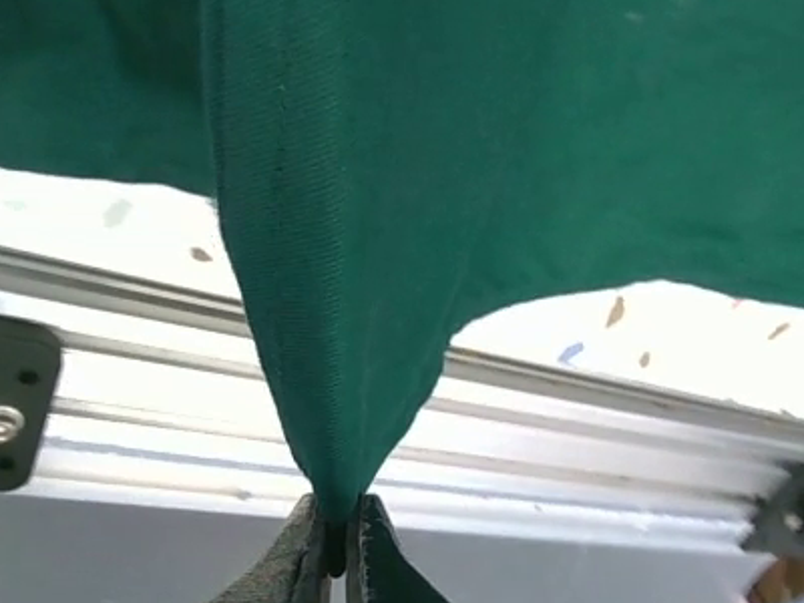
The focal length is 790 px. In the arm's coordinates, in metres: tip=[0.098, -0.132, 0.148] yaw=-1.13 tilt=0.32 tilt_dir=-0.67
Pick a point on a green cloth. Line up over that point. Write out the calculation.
Green cloth: pixel (457, 101)
Spot straight below the gripper: (233, 180)
Error right in the image ≈ 0.064 m
Error up in the image ≈ 0.028 m
Image right, in the arm's axes = (cos(yaw), sin(yaw)) = (cos(-1.13), sin(-1.13)) = (0.427, -0.904)
Image up, in the arm's axes = (-sin(yaw), cos(yaw)) = (0.904, 0.427)
Move = error right * image right + error up * image up = 0.064 * (0.427, -0.904) + 0.028 * (0.904, 0.427) = (0.053, -0.046) m
Goal = tip + move = (0.098, -0.132) + (0.053, -0.046) = (0.151, -0.178) m
Distance to move = sqrt(0.053^2 + (-0.046)^2) = 0.070 m
Lined up before moving (within 0.02 m)? 0.070 >= 0.02, so no
